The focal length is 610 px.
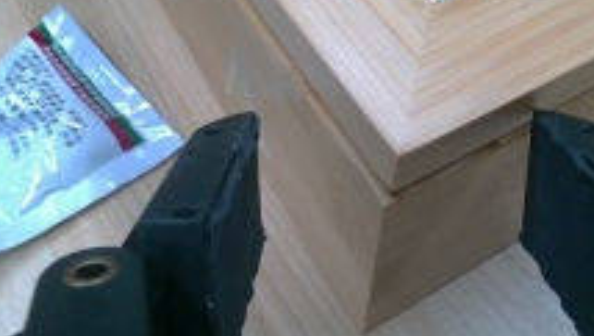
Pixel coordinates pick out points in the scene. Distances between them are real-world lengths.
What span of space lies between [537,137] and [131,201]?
0.436ft

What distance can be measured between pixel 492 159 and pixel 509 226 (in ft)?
0.232

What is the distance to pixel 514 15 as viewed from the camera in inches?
4.01

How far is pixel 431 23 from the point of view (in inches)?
3.98

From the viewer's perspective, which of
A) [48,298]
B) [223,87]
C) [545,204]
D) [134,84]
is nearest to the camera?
[48,298]

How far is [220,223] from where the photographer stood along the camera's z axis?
0.075 metres

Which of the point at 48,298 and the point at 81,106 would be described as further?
the point at 81,106

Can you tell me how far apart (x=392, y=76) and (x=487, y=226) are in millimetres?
64

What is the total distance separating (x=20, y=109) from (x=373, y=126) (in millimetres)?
138

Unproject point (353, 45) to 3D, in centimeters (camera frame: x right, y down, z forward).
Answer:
(1.0, -2.0, 9.9)

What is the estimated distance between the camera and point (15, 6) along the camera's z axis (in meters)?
0.232

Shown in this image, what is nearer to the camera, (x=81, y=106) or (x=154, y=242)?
(x=154, y=242)

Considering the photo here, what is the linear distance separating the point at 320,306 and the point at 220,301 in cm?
9.7

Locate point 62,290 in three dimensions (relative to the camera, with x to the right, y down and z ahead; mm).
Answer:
(-24, 13, 67)

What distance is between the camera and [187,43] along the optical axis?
212 mm

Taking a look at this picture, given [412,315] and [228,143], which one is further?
[412,315]

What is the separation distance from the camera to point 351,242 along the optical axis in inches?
5.17

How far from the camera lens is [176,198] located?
0.253 feet

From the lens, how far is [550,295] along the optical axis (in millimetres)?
167

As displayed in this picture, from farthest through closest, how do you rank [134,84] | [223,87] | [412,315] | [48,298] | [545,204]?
1. [134,84]
2. [223,87]
3. [412,315]
4. [545,204]
5. [48,298]

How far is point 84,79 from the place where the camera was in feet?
0.655

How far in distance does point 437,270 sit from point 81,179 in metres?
0.109

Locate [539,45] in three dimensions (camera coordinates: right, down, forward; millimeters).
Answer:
(41, -21, 99)
